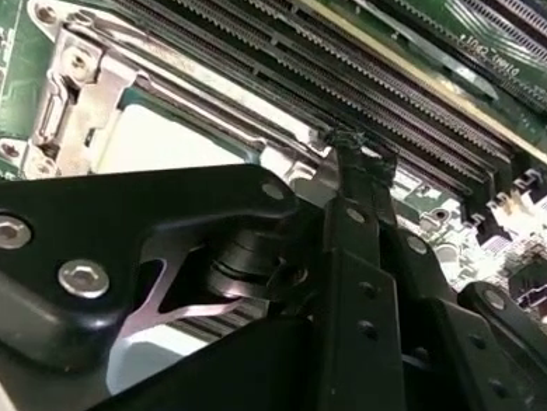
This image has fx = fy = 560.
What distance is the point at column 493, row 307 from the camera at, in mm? about 110 mm
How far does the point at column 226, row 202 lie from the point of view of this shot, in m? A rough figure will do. about 0.10 m
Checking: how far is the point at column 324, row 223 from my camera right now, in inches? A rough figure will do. about 4 in
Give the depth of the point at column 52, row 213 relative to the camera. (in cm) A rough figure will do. about 8 cm
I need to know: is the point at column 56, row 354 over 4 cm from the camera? yes
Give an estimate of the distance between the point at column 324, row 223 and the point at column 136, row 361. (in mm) about 151 mm
